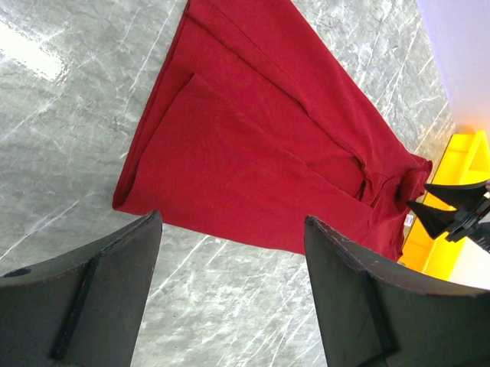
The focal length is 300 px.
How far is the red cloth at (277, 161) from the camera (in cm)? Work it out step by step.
Actual size: about 26.8 cm
Edges: (255, 245), (313, 31)
Size in the image = sqrt((313 - 255)^2 + (245 - 31)^2) = 222 px
Distance = focal length * actual size / size in the image = 300 * 26.8 / 222 = 36.2 cm
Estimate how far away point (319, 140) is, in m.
0.41
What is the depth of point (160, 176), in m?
0.28
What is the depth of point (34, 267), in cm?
8.2
